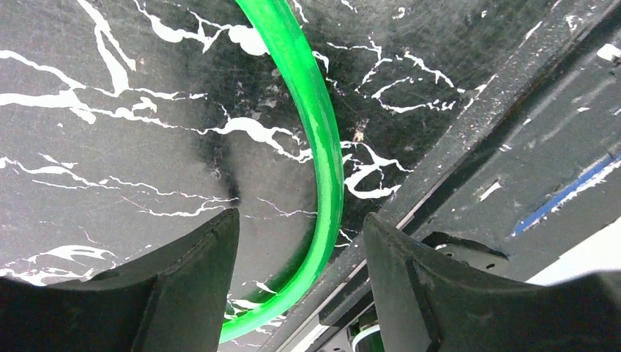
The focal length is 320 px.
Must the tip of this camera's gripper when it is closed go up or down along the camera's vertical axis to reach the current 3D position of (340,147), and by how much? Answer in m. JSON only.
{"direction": "up", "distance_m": 0.030}

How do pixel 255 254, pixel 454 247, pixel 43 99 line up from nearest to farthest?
pixel 43 99 < pixel 255 254 < pixel 454 247

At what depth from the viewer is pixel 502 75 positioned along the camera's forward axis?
12.9cm

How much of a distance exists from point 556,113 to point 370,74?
95mm

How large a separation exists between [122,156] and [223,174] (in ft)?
0.132

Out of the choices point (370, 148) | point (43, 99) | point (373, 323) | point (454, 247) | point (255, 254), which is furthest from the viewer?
point (373, 323)

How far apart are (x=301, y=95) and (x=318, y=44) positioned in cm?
1.8

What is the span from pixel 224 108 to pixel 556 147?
0.161m

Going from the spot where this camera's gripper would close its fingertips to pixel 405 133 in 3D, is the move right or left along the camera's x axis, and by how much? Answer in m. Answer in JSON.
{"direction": "right", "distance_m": 0.046}

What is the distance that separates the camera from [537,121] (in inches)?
5.73

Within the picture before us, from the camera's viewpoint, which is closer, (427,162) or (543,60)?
(543,60)

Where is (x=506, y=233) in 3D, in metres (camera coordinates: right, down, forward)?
(0.129, 0.035, 0.200)

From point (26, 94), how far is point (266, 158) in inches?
3.36

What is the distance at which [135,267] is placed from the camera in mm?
80

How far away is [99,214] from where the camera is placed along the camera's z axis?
0.145m

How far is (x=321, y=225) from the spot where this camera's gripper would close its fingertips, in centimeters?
1.2

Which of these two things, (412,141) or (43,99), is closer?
(43,99)

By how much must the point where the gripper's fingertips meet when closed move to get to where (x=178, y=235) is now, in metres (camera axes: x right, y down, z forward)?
(-0.062, 0.011, 0.012)

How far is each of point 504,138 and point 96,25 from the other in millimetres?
170

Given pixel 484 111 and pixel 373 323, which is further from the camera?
pixel 373 323

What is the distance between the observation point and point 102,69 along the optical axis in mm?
103

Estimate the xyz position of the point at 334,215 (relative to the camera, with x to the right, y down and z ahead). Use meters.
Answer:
(0.014, 0.017, 0.147)

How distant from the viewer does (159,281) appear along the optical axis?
6.9 cm

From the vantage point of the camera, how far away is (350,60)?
0.112 m

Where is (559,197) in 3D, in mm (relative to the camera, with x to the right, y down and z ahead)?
(147, 11, 180)

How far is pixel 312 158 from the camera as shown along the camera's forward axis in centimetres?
13.9

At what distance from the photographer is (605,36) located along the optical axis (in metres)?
0.122
